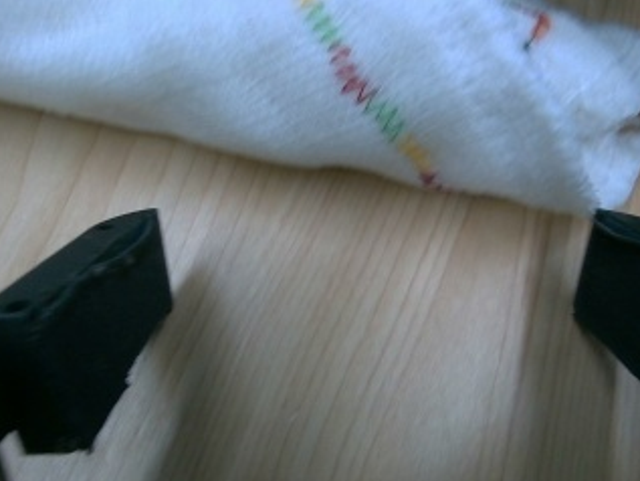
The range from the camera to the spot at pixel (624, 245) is 7.1 centimetres.
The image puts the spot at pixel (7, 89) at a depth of 11.4 centimetres.
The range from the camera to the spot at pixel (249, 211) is 10.8 centimetres.
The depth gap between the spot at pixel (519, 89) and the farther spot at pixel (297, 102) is 2.0 centimetres.
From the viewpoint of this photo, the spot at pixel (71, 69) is 10.3 centimetres away.
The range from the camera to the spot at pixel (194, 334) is 9.6 centimetres.
